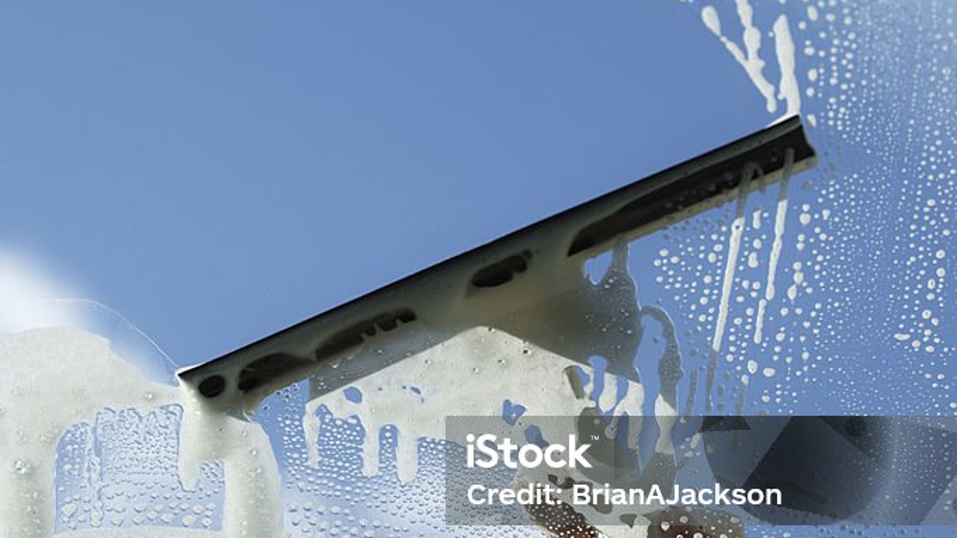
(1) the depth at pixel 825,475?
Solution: 84.4 cm
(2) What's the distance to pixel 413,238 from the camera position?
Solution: 85.7 cm
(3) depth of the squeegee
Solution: 85.4 cm
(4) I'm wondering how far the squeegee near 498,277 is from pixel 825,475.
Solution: 16.7 cm
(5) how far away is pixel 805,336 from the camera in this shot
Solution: 85.1 cm
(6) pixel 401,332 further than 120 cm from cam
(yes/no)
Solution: no
